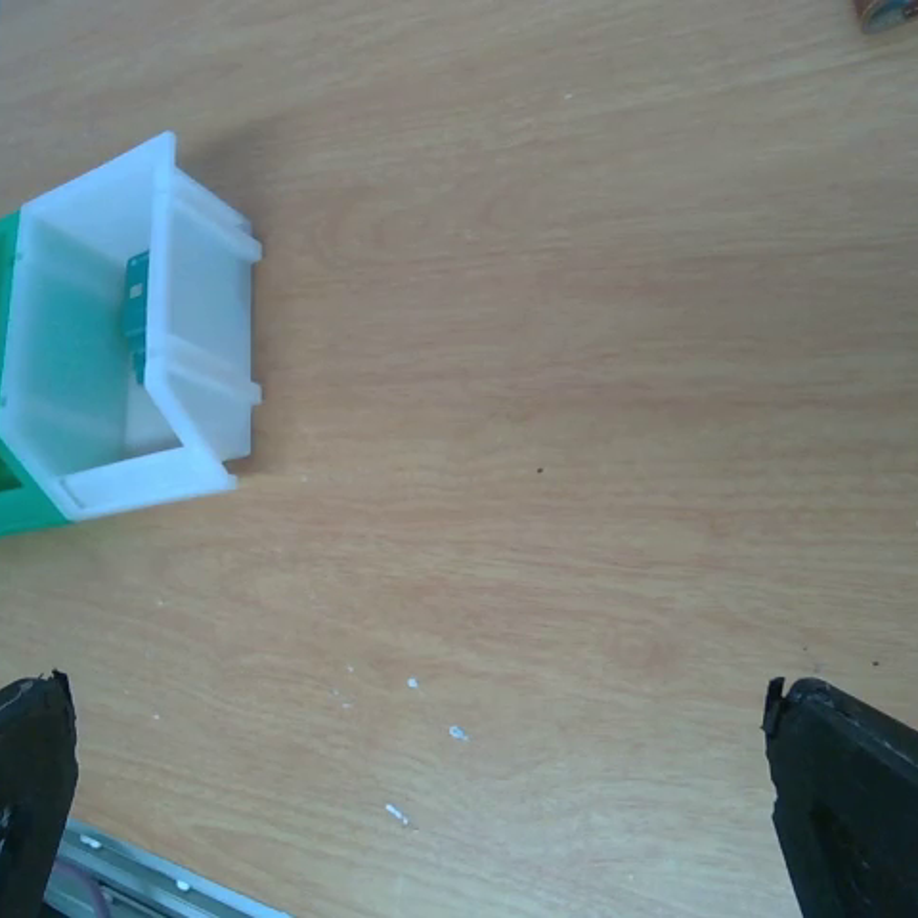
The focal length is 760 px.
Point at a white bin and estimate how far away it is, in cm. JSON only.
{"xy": [109, 444], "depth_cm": 44.9}
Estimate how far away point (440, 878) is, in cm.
30.9
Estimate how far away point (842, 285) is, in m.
0.284
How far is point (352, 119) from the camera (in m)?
0.431
